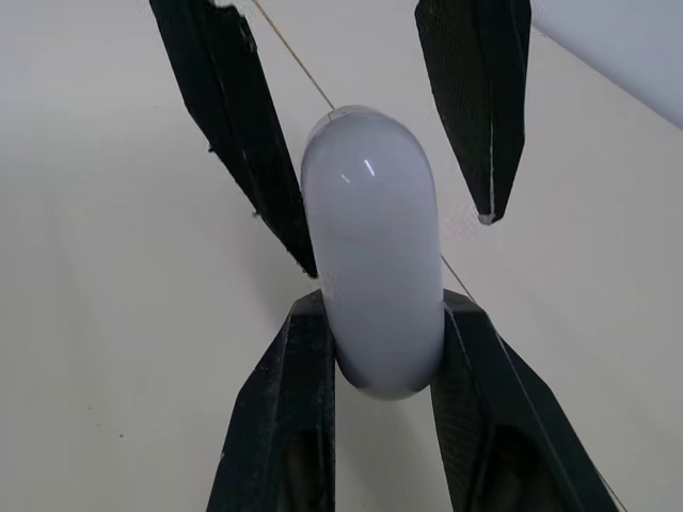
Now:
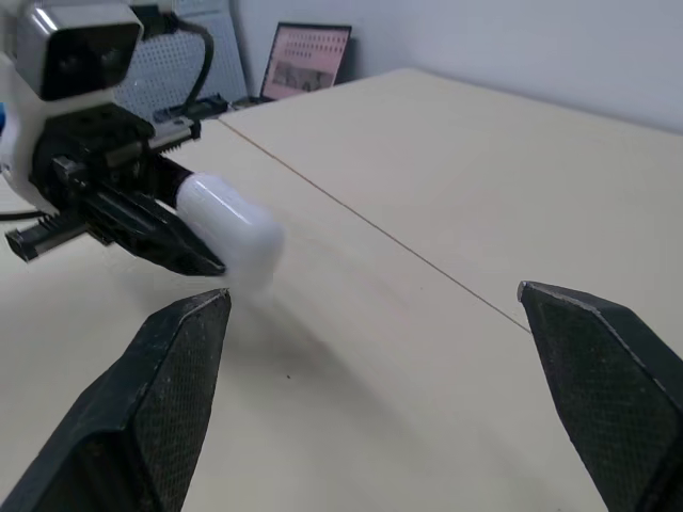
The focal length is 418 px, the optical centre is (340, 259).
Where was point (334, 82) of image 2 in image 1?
out of view
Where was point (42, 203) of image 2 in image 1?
out of view
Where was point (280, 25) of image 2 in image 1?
out of view
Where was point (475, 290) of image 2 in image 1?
hidden
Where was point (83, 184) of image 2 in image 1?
out of view
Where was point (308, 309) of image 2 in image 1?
hidden
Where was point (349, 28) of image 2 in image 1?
out of view
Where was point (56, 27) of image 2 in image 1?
out of view
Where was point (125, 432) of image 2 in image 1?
on the gripper
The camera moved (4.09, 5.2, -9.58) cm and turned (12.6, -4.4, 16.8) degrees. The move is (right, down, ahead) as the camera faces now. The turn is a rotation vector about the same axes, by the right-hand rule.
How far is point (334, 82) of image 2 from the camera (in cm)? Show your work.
In image 1: out of view, so can't triangulate
Depth ≈ 88.9 cm
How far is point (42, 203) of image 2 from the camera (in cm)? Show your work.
In image 1: out of view, so can't triangulate
Depth ≈ 19.4 cm
